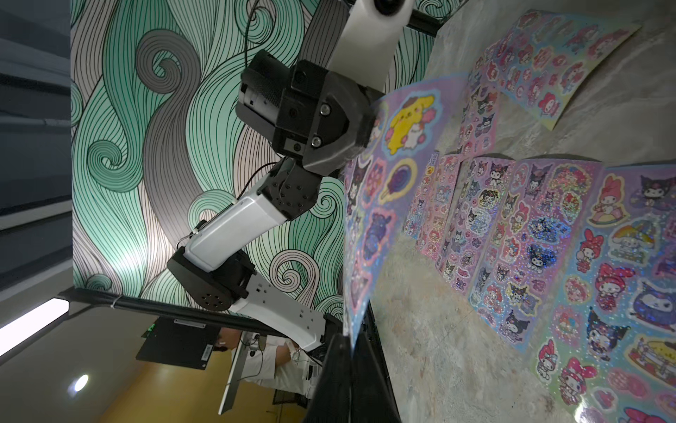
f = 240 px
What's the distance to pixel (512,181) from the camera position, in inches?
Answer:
10 in
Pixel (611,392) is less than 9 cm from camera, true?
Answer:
no
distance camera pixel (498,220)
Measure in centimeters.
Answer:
27 cm
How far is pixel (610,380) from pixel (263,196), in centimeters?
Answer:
33 cm
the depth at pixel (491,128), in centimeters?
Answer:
31 cm
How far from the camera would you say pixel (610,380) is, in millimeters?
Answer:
154 mm
